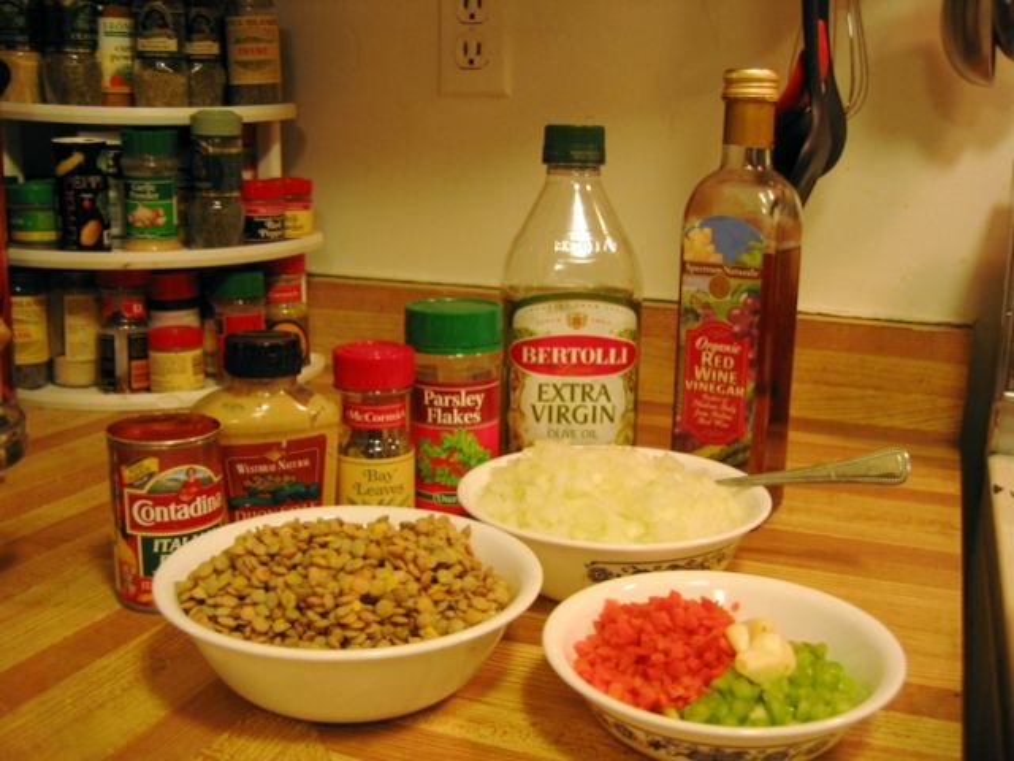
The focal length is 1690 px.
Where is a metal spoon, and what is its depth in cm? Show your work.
Location: (837, 471)
Edge pixels: (715, 482), (911, 465)
Apparent size = sqrt((911 - 715)^2 + (482 - 465)^2) = 197 px
True size ≈ 9.7 cm
Depth = focal length * true size / apparent size = 1690 * 9.7 / 197 = 83.2 cm
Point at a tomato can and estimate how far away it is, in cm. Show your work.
Location: (160, 493)
Edge pixels: (132, 606), (181, 413)
Apparent size = sqrt((181 - 132)^2 + (606 - 413)^2) = 199 px
True size ≈ 9.2 cm
Depth = focal length * true size / apparent size = 1690 * 9.2 / 199 = 78.1 cm
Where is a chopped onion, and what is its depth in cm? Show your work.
Location: (609, 495)
Edge pixels: (485, 485), (745, 508)
Apparent size = sqrt((745 - 485)^2 + (508 - 485)^2) = 261 px
True size ≈ 12.4 cm
Depth = focal length * true size / apparent size = 1690 * 12.4 / 261 = 80.3 cm
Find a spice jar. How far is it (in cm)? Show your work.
Location: (453, 393)
Edge pixels: (446, 511), (460, 298)
Apparent size = sqrt((460 - 446)^2 + (511 - 298)^2) = 213 px
True size ≈ 10.9 cm
Depth = focal length * true size / apparent size = 1690 * 10.9 / 213 = 86.5 cm
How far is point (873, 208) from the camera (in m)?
1.058
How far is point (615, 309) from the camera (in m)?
0.893
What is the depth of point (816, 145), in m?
0.985
